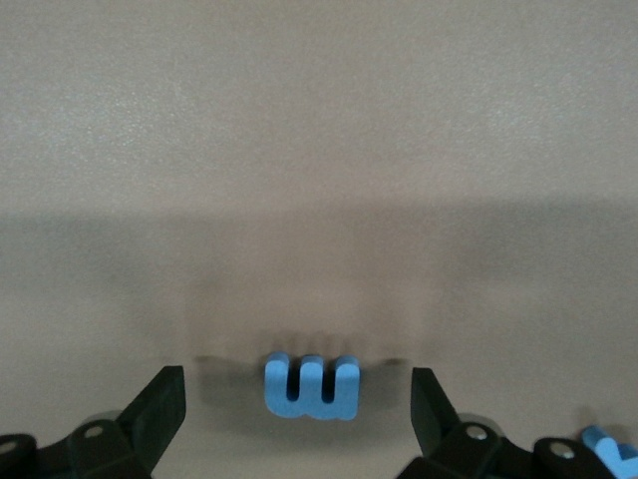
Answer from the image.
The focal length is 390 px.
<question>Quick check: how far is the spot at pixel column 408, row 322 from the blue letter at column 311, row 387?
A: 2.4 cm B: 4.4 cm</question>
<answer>B</answer>
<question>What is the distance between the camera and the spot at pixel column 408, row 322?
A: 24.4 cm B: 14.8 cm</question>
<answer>B</answer>
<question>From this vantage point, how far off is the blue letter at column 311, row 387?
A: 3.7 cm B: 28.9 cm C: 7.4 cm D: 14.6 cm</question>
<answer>D</answer>
